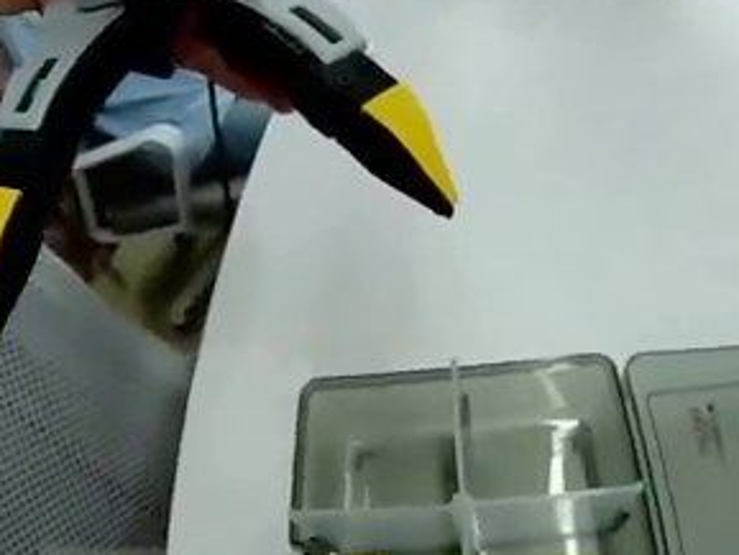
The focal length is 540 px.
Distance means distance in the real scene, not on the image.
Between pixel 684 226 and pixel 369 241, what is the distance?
0.179 meters

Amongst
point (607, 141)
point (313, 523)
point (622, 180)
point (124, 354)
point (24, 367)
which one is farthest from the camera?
point (607, 141)

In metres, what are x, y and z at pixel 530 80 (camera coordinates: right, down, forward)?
(0.121, -0.158, 0.394)

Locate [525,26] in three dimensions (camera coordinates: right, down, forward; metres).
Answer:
(0.139, -0.246, 0.468)

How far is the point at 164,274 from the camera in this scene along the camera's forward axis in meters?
1.360

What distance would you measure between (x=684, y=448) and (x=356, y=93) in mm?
170

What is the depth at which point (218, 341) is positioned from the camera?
0.922 ft

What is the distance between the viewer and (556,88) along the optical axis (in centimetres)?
38.2

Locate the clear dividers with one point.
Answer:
[461, 523]

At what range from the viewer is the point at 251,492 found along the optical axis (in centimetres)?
22.0

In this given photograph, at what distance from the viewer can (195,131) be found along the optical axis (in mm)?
912

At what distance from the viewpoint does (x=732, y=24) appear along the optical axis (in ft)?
1.447

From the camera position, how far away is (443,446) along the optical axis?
0.213 metres

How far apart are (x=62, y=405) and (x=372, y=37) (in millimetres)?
435

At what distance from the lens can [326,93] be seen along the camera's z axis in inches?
7.06

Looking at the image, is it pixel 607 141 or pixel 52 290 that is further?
pixel 607 141

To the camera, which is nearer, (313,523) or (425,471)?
(313,523)

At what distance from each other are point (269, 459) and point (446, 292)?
0.118 metres
